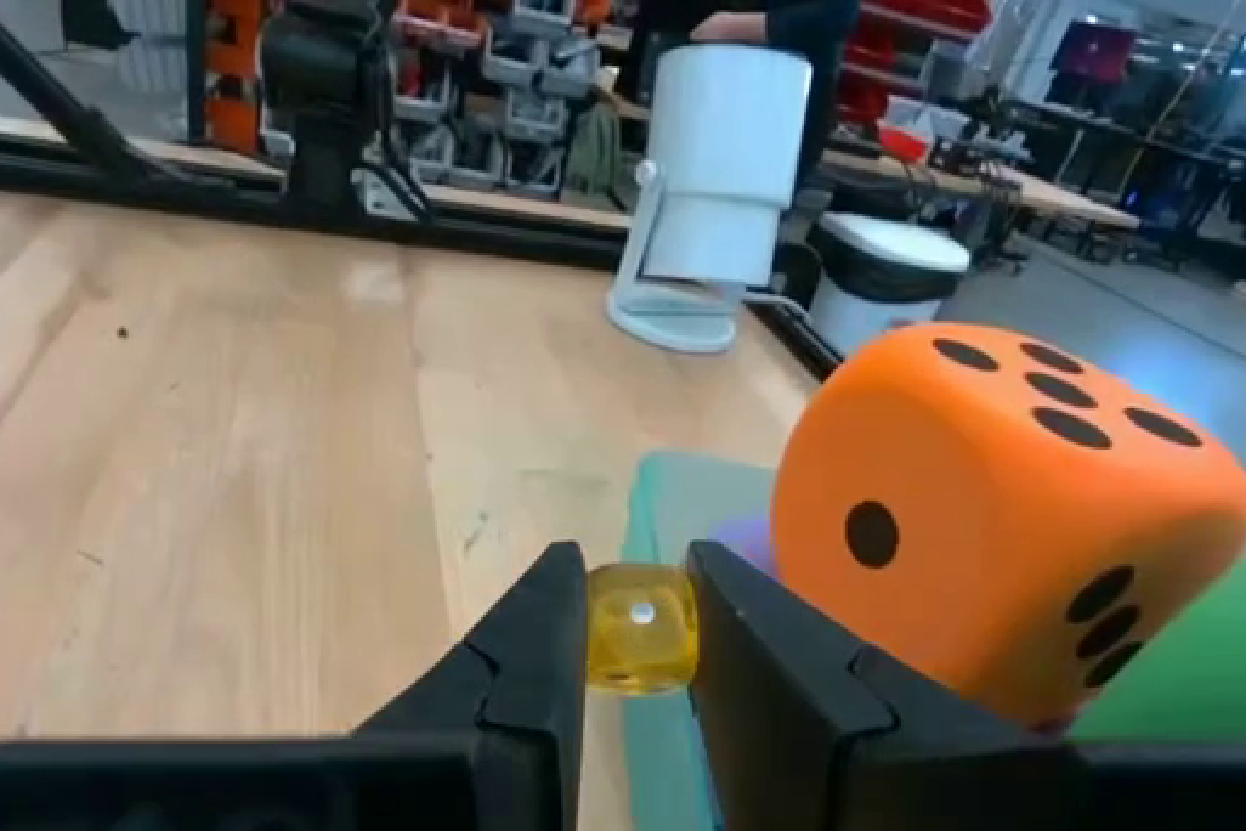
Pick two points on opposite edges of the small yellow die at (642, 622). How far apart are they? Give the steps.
True span ≈ 1.6 cm
Edge pixels: (642, 564), (642, 693)
Span in the image = 693 - 564 = 129 px
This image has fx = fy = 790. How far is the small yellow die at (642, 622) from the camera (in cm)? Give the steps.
Distance = focal length * true span / span in the image = 790 * 1.6 / 129 = 9.8 cm
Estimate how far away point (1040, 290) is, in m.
4.38
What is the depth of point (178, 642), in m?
0.27
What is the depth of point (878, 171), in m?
2.36
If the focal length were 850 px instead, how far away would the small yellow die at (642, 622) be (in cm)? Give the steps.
Distance = focal length * true span / span in the image = 850 * 1.6 / 129 = 10.5 cm
